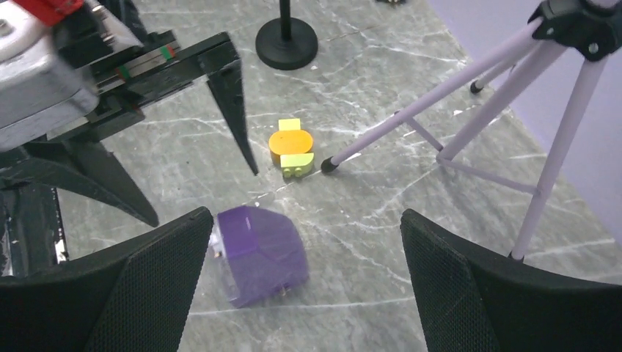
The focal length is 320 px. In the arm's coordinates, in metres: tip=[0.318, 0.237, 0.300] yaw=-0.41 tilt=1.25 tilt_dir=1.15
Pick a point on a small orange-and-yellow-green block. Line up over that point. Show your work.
Small orange-and-yellow-green block: at (291, 150)
Spot straight below the gripper: (306, 267)
Offset right in the picture ≈ -0.024 m
Offset up in the picture ≈ 0.162 m
Picture right, in the arm's axes = (cos(yaw), sin(yaw)) = (cos(-0.41), sin(-0.41)) = (0.917, -0.399)
Picture up, in the arm's axes = (-sin(yaw), cos(yaw)) = (0.399, 0.917)
Move = offset right * picture right + offset up * picture up = -0.024 * (0.917, -0.399) + 0.162 * (0.399, 0.917) = (0.043, 0.158) m
Target = tip + move = (0.318, 0.237) + (0.043, 0.158) = (0.361, 0.395) m
Distance to move = sqrt(0.043^2 + 0.158^2) = 0.164 m
Already lined up (within 0.02 m)? 0.164 >= 0.02, so no
